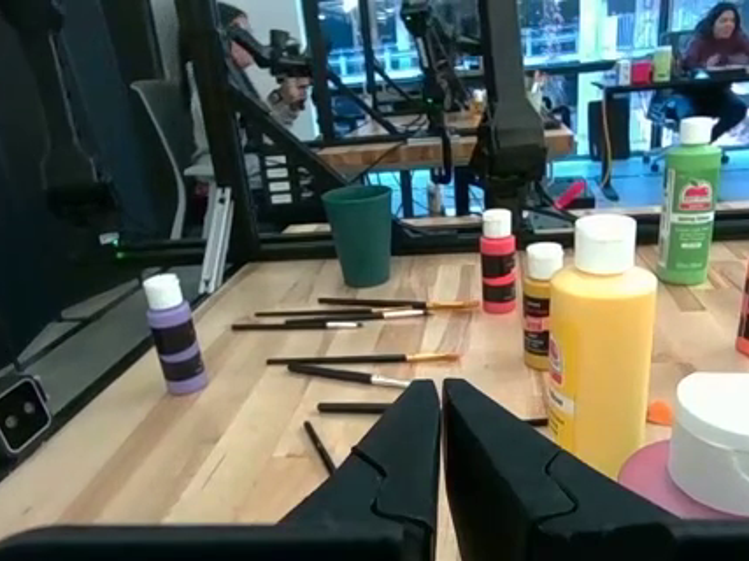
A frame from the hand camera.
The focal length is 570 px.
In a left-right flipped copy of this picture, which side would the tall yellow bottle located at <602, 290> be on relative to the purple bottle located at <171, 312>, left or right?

Left

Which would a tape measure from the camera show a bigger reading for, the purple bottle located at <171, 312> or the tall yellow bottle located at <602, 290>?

The purple bottle

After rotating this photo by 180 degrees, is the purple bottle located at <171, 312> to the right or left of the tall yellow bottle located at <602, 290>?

Right

